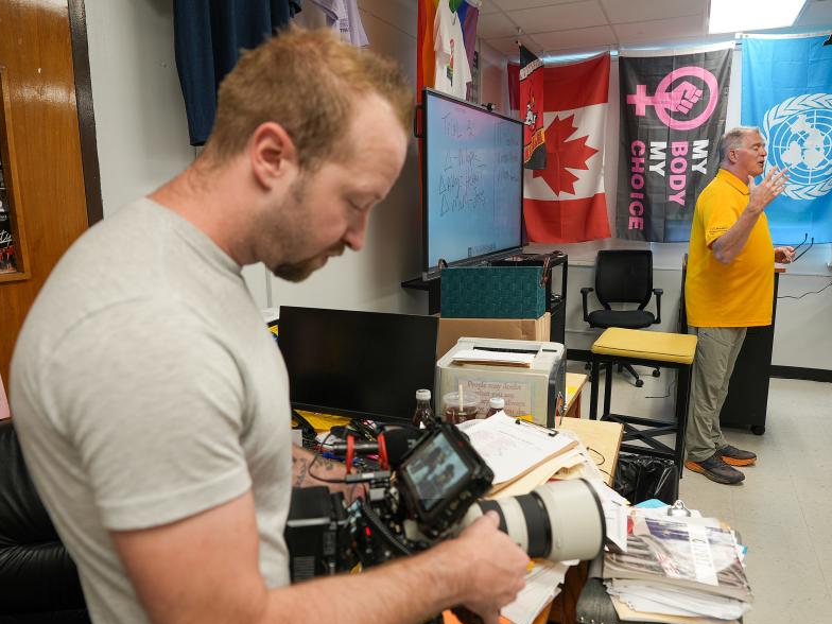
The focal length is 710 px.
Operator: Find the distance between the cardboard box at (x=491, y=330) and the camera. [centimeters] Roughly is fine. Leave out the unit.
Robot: 193
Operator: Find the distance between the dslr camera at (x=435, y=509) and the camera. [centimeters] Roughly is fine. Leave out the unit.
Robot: 102
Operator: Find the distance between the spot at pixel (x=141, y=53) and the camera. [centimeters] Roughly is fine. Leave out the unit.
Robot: 175
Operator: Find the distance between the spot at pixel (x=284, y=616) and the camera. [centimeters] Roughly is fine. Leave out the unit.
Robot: 81
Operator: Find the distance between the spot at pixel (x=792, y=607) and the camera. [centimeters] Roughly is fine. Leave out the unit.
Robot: 200
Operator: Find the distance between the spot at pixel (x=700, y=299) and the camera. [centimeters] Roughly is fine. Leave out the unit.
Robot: 275
